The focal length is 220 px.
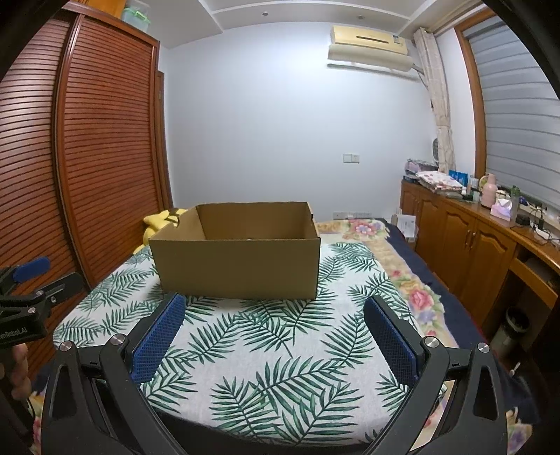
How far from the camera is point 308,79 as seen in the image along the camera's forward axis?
5.627 ft

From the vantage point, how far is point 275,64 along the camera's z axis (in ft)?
5.494

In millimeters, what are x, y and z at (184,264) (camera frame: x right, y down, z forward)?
(-160, 57, 361)

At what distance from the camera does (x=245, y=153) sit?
6.755 ft

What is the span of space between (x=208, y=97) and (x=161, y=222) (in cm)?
155.0

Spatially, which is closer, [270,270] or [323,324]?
[323,324]

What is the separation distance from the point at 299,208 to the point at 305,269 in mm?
232

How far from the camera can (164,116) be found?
6.371 feet

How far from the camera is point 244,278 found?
36.4 centimetres

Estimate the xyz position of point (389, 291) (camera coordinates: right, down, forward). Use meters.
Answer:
(0.229, 0.117, 0.372)

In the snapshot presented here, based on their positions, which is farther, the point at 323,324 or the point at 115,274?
the point at 115,274

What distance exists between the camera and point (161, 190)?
1252 mm

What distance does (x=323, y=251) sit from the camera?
0.552m

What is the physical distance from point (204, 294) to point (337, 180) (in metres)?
1.977

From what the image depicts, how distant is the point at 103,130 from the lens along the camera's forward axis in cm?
68.7

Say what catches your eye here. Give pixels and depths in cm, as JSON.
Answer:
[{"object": "floral blanket", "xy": [396, 266], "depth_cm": 91.7}]

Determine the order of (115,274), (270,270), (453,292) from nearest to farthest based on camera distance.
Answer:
(270,270) < (115,274) < (453,292)

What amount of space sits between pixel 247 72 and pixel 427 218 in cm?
218.9
